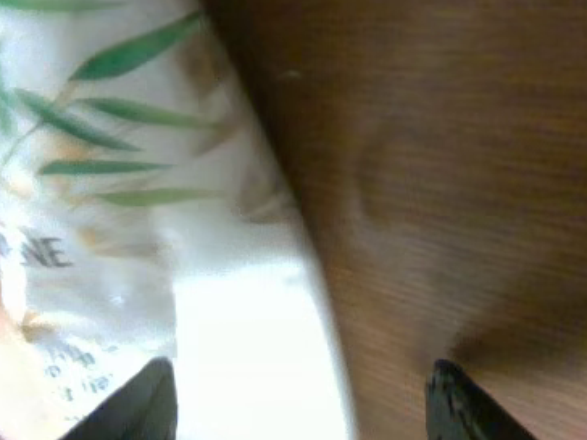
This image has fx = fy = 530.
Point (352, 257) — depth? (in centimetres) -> Maybe 10.0 centimetres.
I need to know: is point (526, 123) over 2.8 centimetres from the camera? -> Yes
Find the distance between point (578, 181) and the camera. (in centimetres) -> It's roughly 6.8 centimetres from the lens.
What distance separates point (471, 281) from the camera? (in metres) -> Close to 0.087 metres.
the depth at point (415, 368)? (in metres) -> I'd say 0.106 metres.
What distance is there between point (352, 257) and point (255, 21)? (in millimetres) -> Straight line: 46 millimetres.
